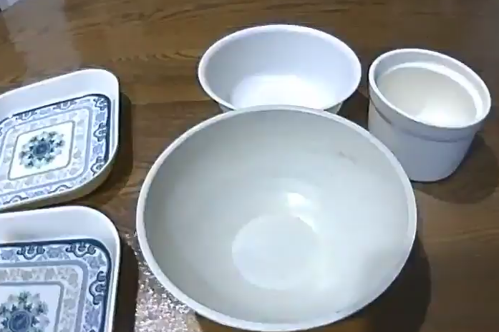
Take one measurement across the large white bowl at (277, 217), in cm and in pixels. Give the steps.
True size ~ 13.9 cm
Edge pixels: (137, 219), (416, 219)
Apparent size = 416 - 137 = 279 px
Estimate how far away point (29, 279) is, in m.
0.268
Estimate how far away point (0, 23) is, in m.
0.524
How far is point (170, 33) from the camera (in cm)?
42.9
